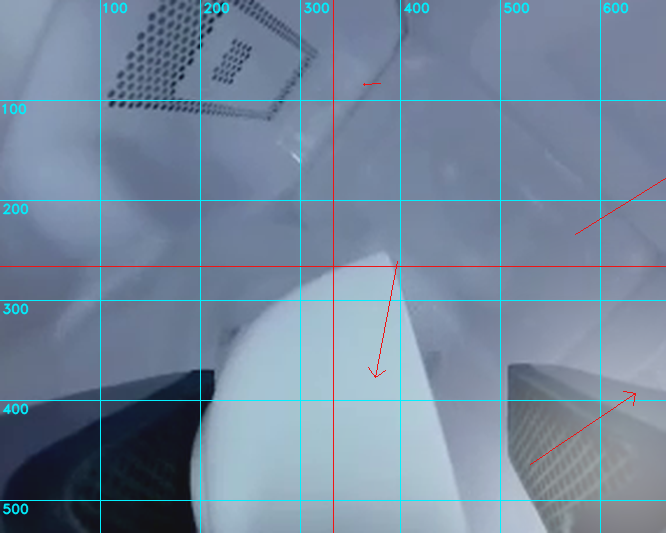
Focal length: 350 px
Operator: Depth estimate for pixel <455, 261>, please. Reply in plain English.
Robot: Estimated at 0.267 meters.
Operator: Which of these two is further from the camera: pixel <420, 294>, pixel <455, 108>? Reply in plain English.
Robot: Pixel <420, 294>, by depth.
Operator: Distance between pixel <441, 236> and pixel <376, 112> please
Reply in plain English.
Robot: 0.108 meters or so.
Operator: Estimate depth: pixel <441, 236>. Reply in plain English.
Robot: Somewhere near 0.264 meters.
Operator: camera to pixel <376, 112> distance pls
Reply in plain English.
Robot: I'd say 0.246 meters.
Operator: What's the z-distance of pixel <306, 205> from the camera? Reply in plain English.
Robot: Pixel <306, 205> sits about 0.274 meters away.
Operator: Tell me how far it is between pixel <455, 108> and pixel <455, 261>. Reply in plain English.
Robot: Somewhere around 0.119 meters.
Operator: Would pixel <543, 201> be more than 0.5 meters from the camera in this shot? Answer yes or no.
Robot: No
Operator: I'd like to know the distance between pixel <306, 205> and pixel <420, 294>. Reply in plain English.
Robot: Looks like 0.112 meters.
